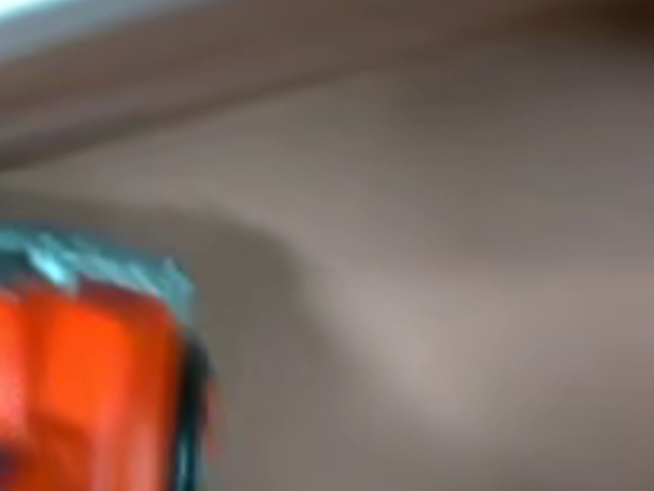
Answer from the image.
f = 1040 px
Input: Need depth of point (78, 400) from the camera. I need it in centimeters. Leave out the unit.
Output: 10.5
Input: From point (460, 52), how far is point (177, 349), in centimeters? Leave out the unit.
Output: 6.0
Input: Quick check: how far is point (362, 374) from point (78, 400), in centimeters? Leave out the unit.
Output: 5.4
